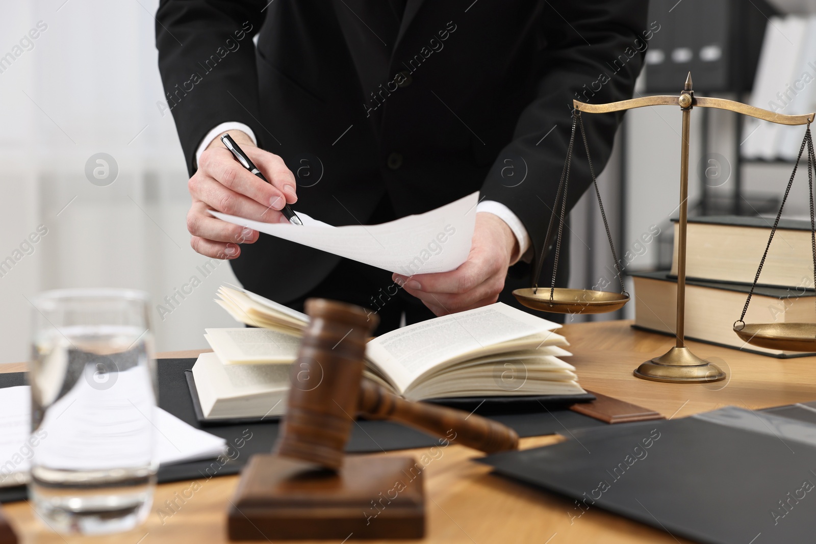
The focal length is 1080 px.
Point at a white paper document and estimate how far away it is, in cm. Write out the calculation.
Pixel: (388, 239)
Edges: (210, 212), (469, 239)
Size in pixels = √((469 − 210)² + (239 − 212)²) = 260 px
True size ≈ 20.2 cm
Depth = focal length × true size / size in pixels = 1080 × 20.2 / 260 = 83.9 cm
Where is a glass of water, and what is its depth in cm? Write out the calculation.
Pixel: (92, 411)
Edges: (92, 289), (92, 534)
Size in pixels = 534 − 289 = 245 px
True size ≈ 13.7 cm
Depth = focal length × true size / size in pixels = 1080 × 13.7 / 245 = 60.4 cm
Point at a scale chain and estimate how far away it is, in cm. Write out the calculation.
Pixel: (779, 215)
Edges: (743, 326), (809, 122)
Size in pixels = √((809 − 743)² + (326 − 122)²) = 214 px
True size ≈ 17.1 cm
Depth = focal length × true size / size in pixels = 1080 × 17.1 / 214 = 86.3 cm
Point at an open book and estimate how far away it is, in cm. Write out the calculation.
Pixel: (388, 356)
Edges: (196, 362), (568, 352)
Size in pixels = √((568 − 196)² + (362 − 352)²) = 372 px
True size ≈ 27.4 cm
Depth = focal length × true size / size in pixels = 1080 × 27.4 / 372 = 79.5 cm
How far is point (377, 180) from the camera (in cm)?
122.8
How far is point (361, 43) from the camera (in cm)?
117.1
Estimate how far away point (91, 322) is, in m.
0.601
